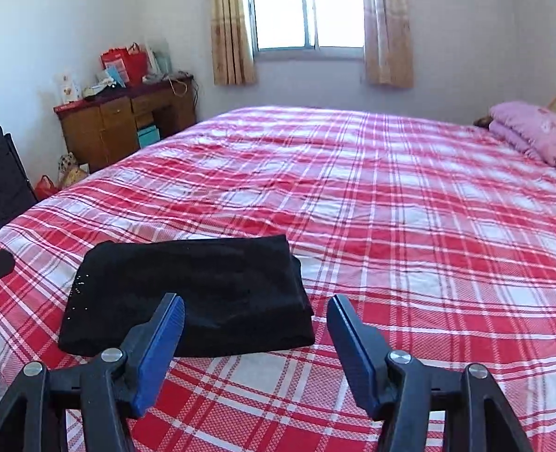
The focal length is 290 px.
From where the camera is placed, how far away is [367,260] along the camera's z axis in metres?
0.342

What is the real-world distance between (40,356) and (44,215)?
395 millimetres

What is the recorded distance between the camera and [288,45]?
83.33 inches

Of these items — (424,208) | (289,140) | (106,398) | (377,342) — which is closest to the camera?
(106,398)

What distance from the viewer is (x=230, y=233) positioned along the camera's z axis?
0.415 meters

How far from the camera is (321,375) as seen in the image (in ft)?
0.743

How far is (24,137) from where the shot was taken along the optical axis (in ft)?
4.661

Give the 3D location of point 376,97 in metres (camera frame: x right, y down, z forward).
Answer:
(0.806, -1.011, 2.036)

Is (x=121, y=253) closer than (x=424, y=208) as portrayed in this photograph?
Yes

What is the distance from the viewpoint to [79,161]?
1844 millimetres

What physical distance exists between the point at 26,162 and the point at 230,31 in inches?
78.16

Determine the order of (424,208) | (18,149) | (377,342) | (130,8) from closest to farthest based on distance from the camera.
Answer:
(377,342)
(424,208)
(18,149)
(130,8)

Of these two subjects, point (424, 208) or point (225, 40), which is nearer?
point (424, 208)

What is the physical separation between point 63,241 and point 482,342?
2.026 feet

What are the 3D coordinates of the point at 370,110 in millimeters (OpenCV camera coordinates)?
(760, -922, 2104)

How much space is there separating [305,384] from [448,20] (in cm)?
251.0

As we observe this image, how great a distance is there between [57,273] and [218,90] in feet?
8.128

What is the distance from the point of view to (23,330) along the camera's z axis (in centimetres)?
23.9

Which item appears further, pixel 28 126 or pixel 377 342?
pixel 28 126

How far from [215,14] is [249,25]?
1.029ft

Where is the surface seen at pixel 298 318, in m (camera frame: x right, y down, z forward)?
(0.020, 0.089, 0.267)

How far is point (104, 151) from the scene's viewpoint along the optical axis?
5.640 ft

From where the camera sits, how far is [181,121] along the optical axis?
2.411 m
